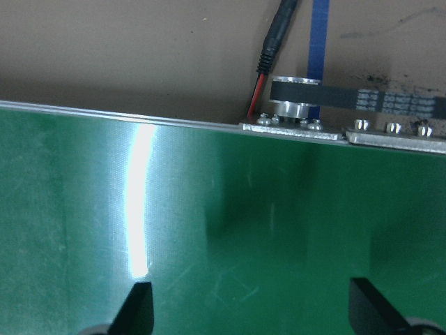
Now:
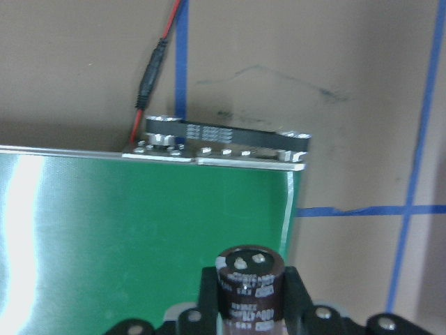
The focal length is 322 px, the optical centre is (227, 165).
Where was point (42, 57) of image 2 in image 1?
[154, 12]
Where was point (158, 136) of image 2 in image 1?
[287, 104]
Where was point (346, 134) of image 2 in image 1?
out of view
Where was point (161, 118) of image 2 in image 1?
[293, 80]
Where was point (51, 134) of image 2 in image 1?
[158, 104]
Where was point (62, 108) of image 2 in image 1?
[172, 74]
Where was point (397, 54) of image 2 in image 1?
out of view
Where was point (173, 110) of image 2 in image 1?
[304, 75]
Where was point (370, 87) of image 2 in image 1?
out of view
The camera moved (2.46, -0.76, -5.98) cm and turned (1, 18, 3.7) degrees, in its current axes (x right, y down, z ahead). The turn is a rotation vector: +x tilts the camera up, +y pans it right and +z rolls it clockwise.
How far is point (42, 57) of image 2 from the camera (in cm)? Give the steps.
Match in image 1: (154, 12)
Lens distortion: small
Corrected for the turn = (154, 12) rotated by (-1, -18, -3.7) degrees = (25, 7)
Parallax in y = 7 - 57 = -50 px
Pixels from centre = 7 - 165 = -158 px
Depth = (focal length · move down - pixels from centre · move ahead) / parallax = (322 · (-0.76) - (-158) · (-5.98)) / (-50) = (-244.72 - 944.84) / (-50) = -1189.56 / (-50) = 23.8 cm
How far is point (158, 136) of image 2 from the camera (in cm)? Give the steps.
Match in image 1: (287, 104)
Lens distortion: small
Corrected for the turn = (287, 104) rotated by (-1, -18, -3.7) degrees = (181, 110)
Parallax in y = 110 - 136 = -26 px
Pixels from centre = 110 - 165 = -55 px
Depth = (focal length · move down - pixels from centre · move ahead) / parallax = (322 · (-0.76) - (-55) · (-5.98)) / (-26) = (-244.72 - 328.9) / (-26) = -573.62 / (-26) = 22.1 cm
